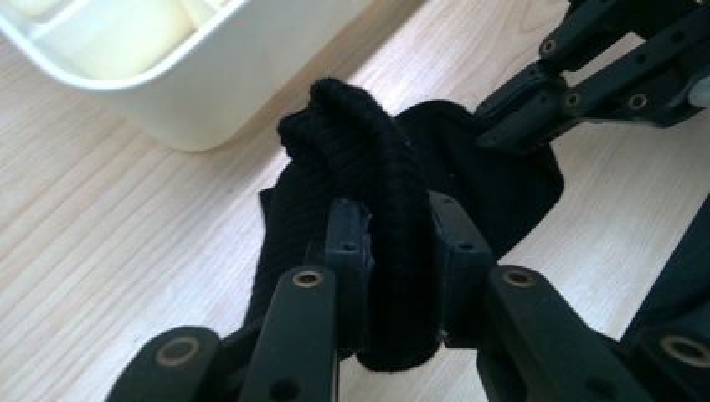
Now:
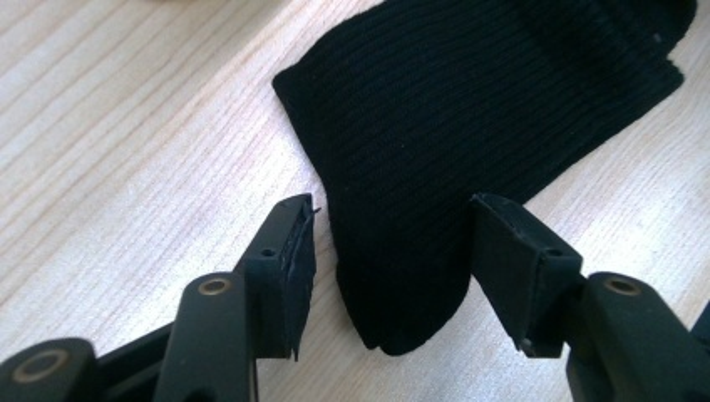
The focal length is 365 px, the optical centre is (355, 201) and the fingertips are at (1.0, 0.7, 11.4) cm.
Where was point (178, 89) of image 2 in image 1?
[204, 216]
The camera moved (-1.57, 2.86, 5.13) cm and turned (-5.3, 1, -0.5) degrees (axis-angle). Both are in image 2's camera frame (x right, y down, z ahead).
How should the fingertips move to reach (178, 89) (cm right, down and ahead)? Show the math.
In image 1: (204, 216)
Lens distortion: small
With the camera's turn undone = (204, 216) rotated by (5.3, -1, 0.5) degrees = (196, 181)
Disparity in y = 181 - 89 = 92 px
Pixels from centre = 181 - 201 = -20 px
Depth = (focal length × move down - pixels from centre × move ahead) / disparity = (365 × 2.86 - (-20) × 5.13) / 92 = (1043.9 - (-102.6)) / 92 = 1146.5 / 92 = 12.5 cm
Right of the camera = (x - centre x) × depth / focal length = (178 - 355) × 12.5 / 365 = -6.1 cm
Down from the camera = (y - centre y) × depth / focal length = (89 - 201) × 12.5 / 365 = -3.8 cm
From the fingertips = (right, down, depth) - fingertips = (-6.1, -3.8, 12.5) - (1.0, 0.7, 11.4) = (-7.1, -4.5, 1.1) cm
Between the fingers? no
